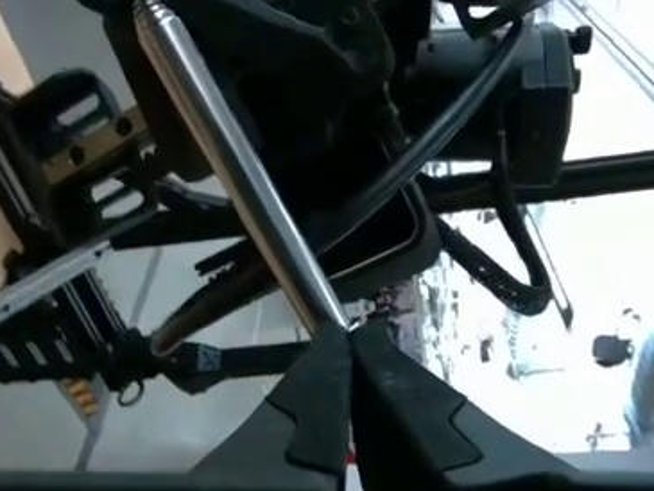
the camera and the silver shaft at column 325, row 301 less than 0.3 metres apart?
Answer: yes
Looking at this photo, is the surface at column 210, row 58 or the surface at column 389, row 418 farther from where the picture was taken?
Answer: The surface at column 210, row 58, I'd say.
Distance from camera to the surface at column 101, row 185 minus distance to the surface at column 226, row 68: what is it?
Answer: 0.062 metres, approximately.
